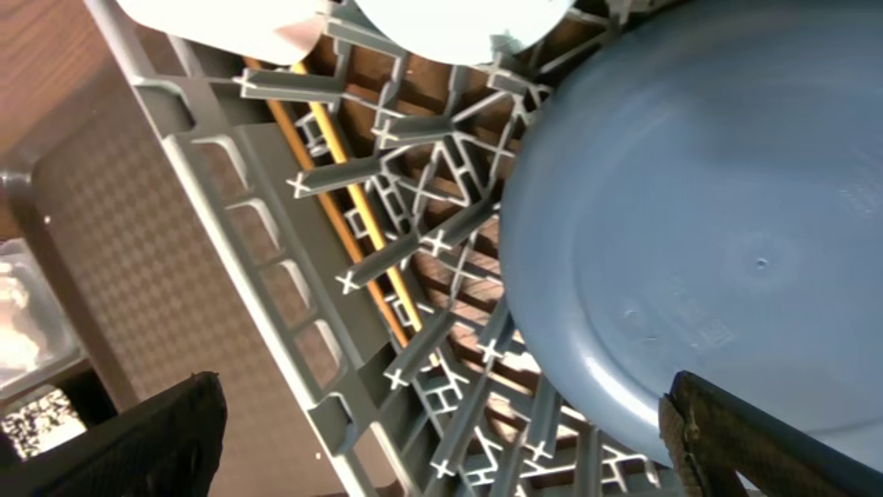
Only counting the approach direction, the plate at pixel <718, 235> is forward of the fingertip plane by 0.069 metres.
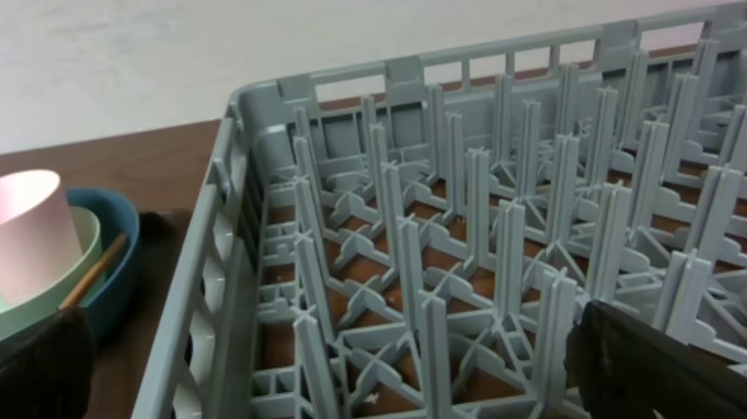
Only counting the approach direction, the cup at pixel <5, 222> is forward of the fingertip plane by 0.188 metres.
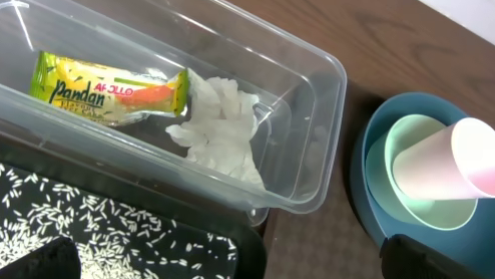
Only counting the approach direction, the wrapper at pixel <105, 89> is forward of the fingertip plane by 0.207 metres.
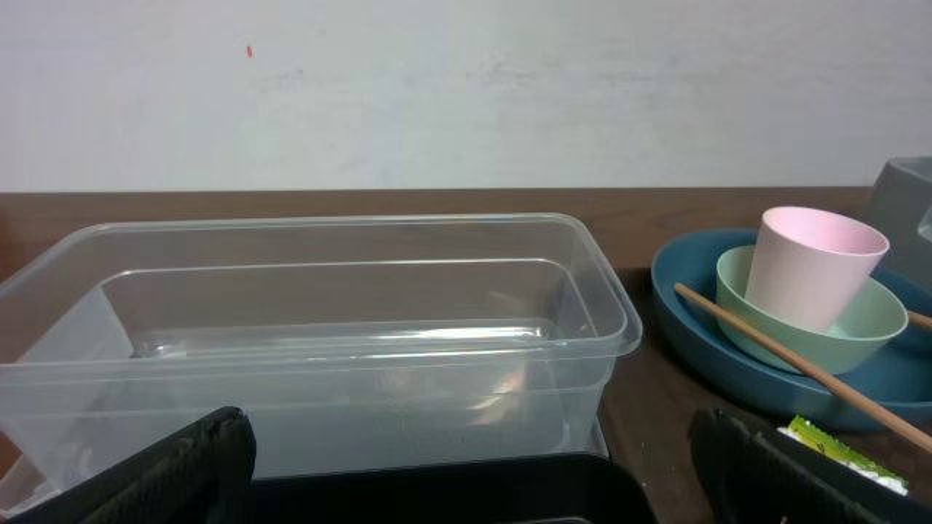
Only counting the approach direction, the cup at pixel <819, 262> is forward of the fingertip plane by 0.205 metres.
